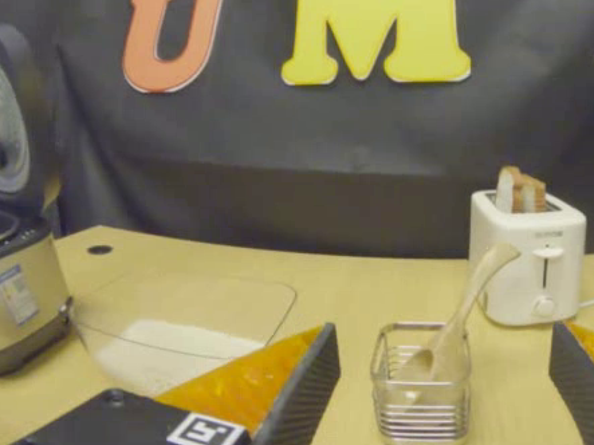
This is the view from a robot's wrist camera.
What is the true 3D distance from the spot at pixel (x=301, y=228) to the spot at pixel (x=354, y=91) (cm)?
30.5 cm
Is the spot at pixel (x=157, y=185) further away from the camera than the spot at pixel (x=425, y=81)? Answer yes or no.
yes
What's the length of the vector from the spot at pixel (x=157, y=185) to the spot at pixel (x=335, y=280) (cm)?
51.1 cm
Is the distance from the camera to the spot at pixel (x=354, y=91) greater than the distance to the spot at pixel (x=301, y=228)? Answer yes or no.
no
